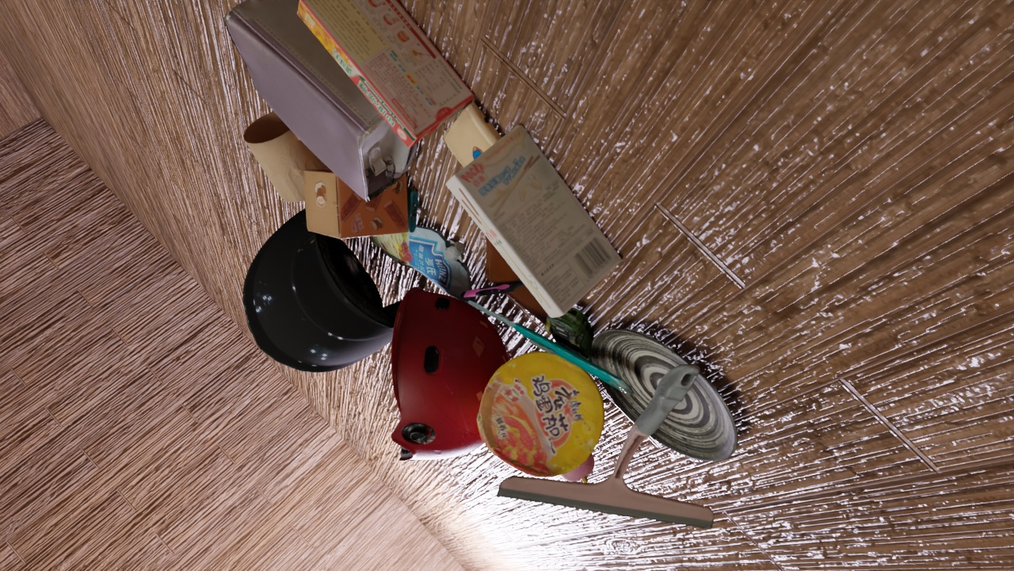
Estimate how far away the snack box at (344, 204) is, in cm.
88.9
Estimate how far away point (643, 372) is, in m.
0.737
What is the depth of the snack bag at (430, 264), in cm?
95.7
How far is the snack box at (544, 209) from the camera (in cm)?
65.2
